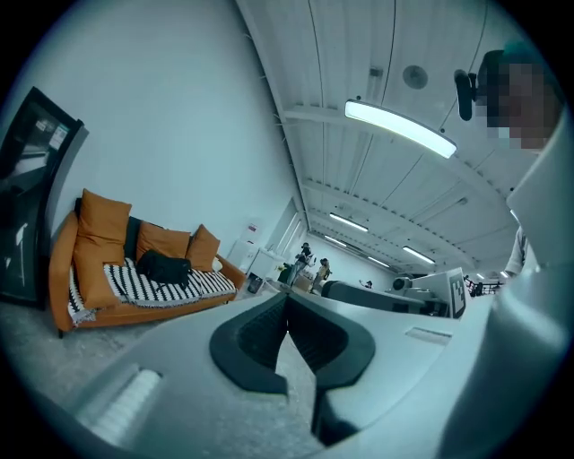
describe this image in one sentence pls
A fisheye wrist-camera view past a dark gripper shows an orange-brown sofa with cushions and a black bag against a pale wall, with a person whose face is pixelated at the right edge.

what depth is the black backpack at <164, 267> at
approximately 77 cm

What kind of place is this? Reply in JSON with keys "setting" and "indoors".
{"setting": "large open workspace with a high ceiling and strip lights", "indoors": true}

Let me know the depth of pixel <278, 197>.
approximately 302 cm

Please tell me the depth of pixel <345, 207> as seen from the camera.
approximately 367 cm

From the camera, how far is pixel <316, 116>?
approximately 141 cm

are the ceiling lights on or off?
The ceiling lights are on.

